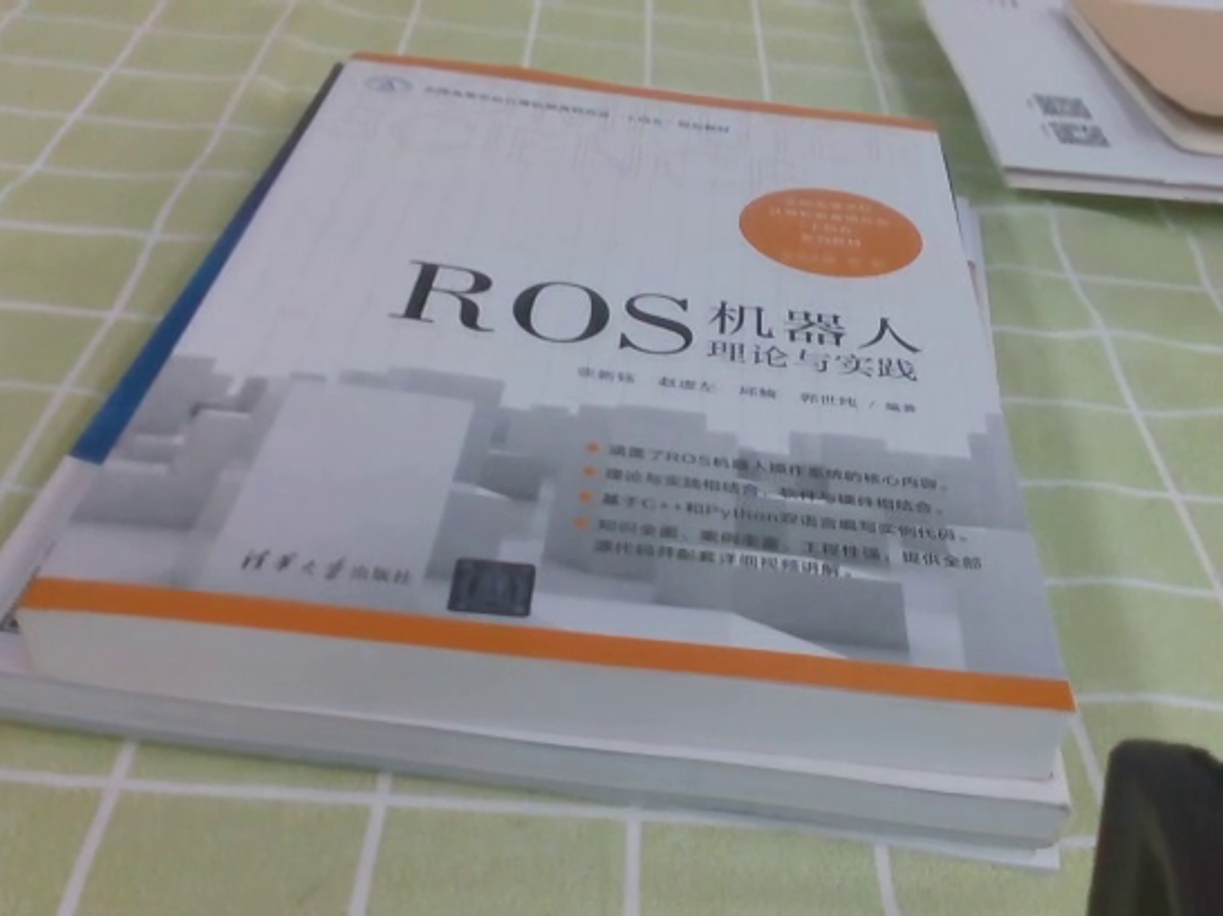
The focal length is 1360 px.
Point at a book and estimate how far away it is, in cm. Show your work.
Position in the image: (547, 451)
Edges: (125, 374), (1021, 500)
Size in the image = sqrt((1021 - 125)^2 + (500 - 374)^2) = 905 px
True size: about 20.4 cm
Depth = focal length * true size / size in the image = 1360 * 20.4 / 905 = 30.7 cm
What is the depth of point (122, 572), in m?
0.26
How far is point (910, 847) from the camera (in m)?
0.26
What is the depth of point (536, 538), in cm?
27.2
